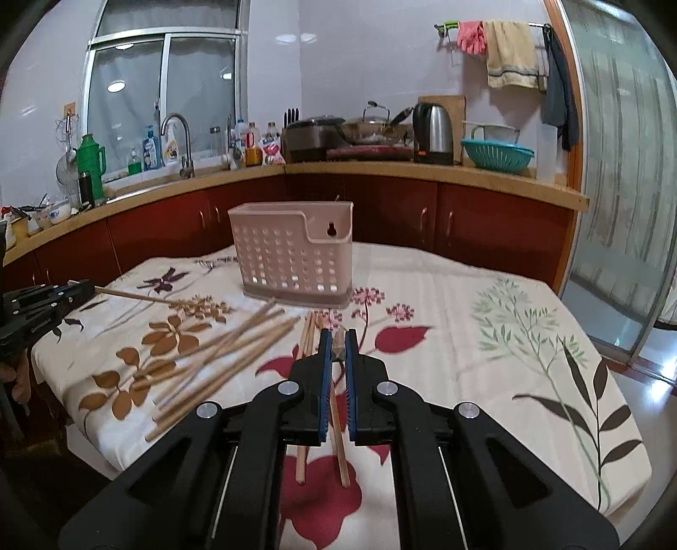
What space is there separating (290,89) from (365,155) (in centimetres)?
113.6

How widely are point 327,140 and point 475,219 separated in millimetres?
831

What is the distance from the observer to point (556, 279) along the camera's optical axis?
1.636 feet

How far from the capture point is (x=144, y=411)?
19.8 cm

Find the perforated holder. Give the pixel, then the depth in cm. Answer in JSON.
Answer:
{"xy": [292, 254], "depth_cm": 36.2}

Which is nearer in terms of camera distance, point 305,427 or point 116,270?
point 305,427

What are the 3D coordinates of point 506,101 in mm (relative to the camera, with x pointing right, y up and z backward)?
(737, 751, -780)

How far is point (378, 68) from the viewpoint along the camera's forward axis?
113.3 cm

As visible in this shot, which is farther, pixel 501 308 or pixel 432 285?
pixel 432 285

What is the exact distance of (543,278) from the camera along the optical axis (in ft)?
1.708

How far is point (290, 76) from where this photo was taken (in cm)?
147.3

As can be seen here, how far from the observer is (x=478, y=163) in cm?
82.0

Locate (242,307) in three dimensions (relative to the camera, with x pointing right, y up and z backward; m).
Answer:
(-0.155, -0.056, -0.398)

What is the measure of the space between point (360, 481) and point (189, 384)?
21.2 cm

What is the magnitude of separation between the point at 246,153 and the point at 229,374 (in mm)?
1392

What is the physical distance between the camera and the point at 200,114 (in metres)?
1.289

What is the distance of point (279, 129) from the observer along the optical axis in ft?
4.432

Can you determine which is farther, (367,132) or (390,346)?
(367,132)
